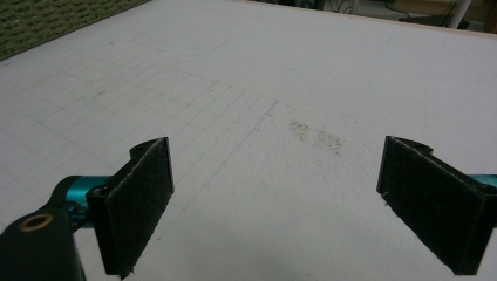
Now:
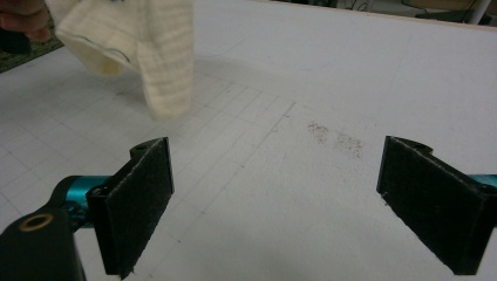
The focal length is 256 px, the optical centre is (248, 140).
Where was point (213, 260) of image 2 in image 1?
[193, 257]
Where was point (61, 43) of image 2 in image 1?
[41, 41]
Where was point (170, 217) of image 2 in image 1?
hidden
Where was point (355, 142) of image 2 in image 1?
[335, 139]
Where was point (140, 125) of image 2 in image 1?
[121, 124]
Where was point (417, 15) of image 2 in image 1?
[400, 19]
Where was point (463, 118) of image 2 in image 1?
[437, 117]
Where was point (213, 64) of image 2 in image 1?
[198, 64]
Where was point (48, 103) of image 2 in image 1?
[26, 102]
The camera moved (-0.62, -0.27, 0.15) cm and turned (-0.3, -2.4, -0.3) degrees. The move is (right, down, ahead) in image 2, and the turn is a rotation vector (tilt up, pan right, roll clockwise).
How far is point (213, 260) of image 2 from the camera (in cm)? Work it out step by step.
Match in image 1: (193, 257)
Lens distortion: small
Without the rotation = (193, 257) rotated by (0.3, 2.4, 0.3) degrees = (204, 254)
Parallax in x = 204 - 213 = -9 px, too small to triangulate
Depth ≈ 15.2 cm
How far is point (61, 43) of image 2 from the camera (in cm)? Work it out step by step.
Match in image 1: (41, 41)
Lens distortion: small
Without the rotation = (41, 41) rotated by (0.3, 2.4, 0.3) degrees = (58, 42)
Parallax in x = 58 - 61 = -3 px, too small to triangulate
Depth ≈ 40.3 cm
